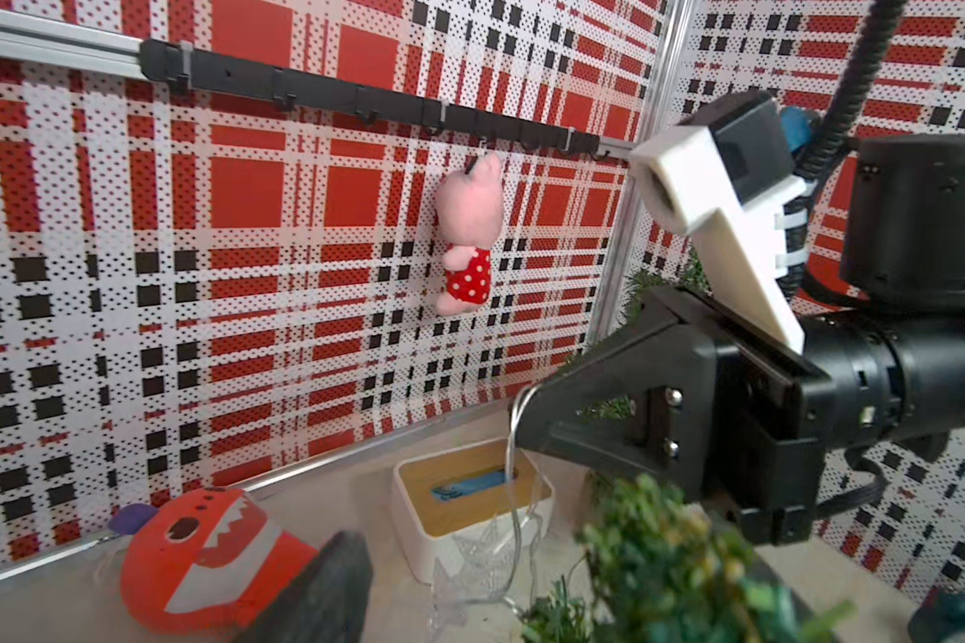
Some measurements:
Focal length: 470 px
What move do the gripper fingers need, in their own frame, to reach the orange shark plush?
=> 271 mm left, 288 mm down, 192 mm forward.
